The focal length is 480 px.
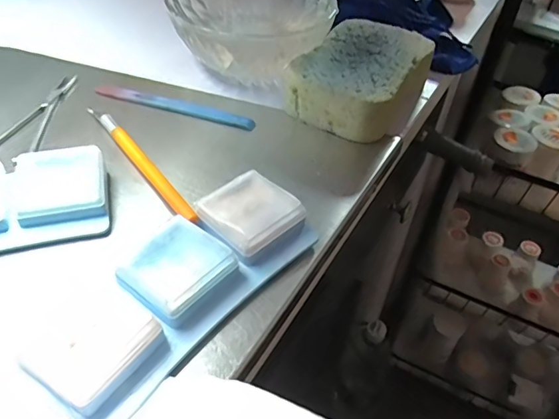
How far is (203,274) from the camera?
21.5 cm

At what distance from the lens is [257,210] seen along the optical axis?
250mm

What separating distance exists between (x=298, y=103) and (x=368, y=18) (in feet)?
0.420

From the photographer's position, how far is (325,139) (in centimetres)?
32.2

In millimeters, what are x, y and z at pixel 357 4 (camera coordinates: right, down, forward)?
(66, -173, 401)

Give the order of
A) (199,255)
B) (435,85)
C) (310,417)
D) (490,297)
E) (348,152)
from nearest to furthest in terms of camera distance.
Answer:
(310,417) → (199,255) → (348,152) → (435,85) → (490,297)

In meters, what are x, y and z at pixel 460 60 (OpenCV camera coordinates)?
(0.155, -0.127, 0.402)

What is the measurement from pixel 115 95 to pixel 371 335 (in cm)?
59.8

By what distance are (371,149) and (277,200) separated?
91 millimetres

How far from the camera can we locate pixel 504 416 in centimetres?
90.3

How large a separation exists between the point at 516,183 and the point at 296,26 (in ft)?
1.308

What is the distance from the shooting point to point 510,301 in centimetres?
82.2

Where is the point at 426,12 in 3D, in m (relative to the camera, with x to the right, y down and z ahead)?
(0.134, -0.179, 0.429)

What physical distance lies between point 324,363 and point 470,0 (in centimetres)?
66.4

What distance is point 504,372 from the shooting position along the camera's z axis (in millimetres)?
922

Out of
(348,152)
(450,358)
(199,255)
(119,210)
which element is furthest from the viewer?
(450,358)

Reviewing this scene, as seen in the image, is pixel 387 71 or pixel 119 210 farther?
pixel 387 71

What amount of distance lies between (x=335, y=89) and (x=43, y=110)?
0.620ft

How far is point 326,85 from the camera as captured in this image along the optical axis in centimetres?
30.4

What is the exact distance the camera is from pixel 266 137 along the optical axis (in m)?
0.318

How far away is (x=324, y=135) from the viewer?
0.323 metres

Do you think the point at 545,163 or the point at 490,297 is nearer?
the point at 545,163

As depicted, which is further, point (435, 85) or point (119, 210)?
point (435, 85)
